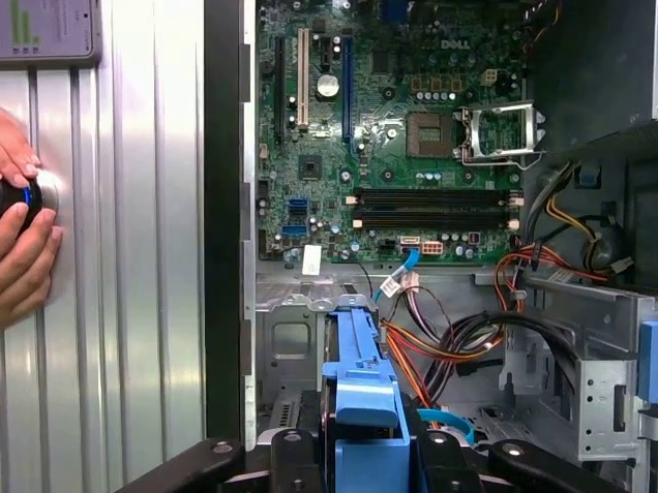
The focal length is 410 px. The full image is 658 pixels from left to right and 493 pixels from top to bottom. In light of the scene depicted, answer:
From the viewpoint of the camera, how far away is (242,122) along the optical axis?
0.740 ft

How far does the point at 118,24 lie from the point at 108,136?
107 mm

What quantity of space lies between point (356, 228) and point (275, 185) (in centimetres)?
8.4

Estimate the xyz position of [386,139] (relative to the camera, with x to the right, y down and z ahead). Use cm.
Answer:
(5.3, -10.0, 38.0)

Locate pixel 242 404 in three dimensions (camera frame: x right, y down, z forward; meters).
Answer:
(-0.049, 0.089, 0.228)

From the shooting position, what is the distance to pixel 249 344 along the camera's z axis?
0.230 meters

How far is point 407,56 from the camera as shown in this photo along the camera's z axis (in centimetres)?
37.9

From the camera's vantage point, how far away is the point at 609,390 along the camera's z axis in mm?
240

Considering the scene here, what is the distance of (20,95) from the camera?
390 mm

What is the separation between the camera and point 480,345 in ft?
1.138

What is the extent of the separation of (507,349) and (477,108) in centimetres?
21.6

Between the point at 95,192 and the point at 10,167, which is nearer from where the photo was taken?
the point at 10,167

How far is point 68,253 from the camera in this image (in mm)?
393

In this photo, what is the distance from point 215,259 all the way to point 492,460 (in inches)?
6.47

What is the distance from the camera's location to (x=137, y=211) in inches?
15.49

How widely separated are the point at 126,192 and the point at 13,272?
4.59 inches

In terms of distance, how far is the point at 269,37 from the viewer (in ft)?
1.230

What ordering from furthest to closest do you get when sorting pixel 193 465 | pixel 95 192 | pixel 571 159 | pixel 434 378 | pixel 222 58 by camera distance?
pixel 95 192, pixel 571 159, pixel 434 378, pixel 222 58, pixel 193 465

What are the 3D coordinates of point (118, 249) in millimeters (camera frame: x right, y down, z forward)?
(-204, 3, 394)

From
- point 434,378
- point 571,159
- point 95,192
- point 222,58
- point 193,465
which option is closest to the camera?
point 193,465

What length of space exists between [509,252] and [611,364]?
0.142m

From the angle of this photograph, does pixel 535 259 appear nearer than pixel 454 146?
Yes
